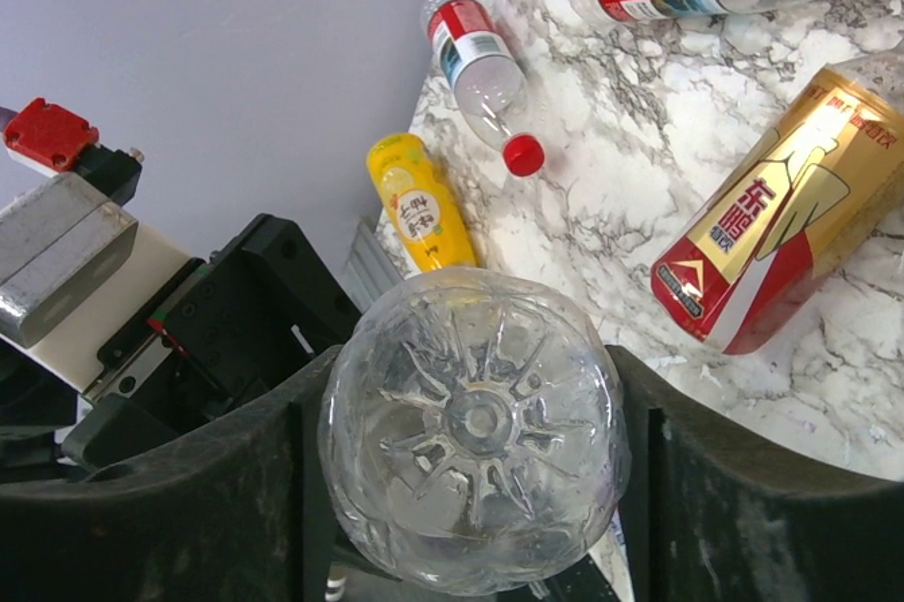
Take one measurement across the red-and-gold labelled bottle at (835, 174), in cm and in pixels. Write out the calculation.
Actual size: about 6.3 cm
Edges: (778, 124), (882, 216)
Size in the image = sqrt((882 - 778)^2 + (216 - 124)^2) = 139 px
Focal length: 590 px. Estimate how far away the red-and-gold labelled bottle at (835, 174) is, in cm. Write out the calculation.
Distance = focal length * actual size / size in the image = 590 * 6.3 / 139 = 26.7 cm
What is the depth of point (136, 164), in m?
0.176
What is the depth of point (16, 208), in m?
0.153
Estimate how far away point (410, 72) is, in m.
0.710
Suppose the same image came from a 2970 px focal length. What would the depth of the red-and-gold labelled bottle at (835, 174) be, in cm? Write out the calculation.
Distance = focal length * actual size / size in the image = 2970 * 6.3 / 139 = 134.6 cm
